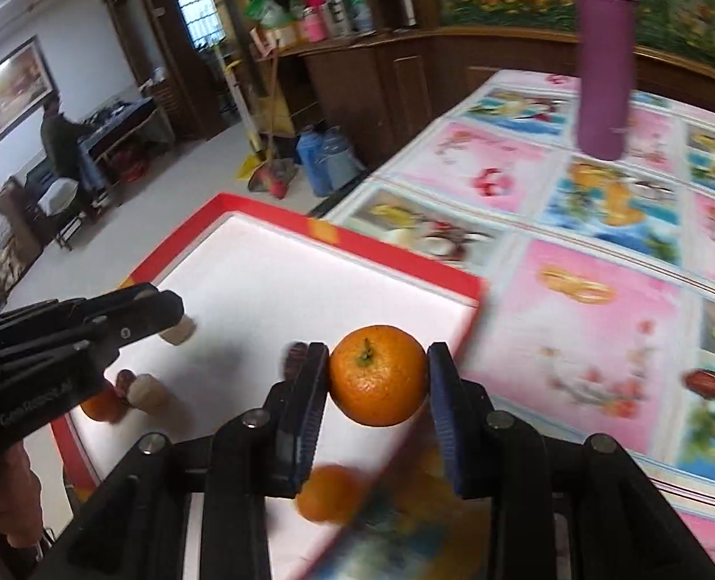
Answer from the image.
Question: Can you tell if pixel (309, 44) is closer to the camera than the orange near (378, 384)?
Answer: No.

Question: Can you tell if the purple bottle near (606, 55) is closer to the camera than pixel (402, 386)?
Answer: No.

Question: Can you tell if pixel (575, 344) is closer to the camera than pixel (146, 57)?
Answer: Yes.

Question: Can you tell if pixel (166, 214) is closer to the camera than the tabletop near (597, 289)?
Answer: No.

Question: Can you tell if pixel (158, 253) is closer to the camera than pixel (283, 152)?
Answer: Yes.

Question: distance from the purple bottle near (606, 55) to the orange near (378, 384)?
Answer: 33.6 cm.

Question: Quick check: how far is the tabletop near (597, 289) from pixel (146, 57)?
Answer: 503.5 cm.

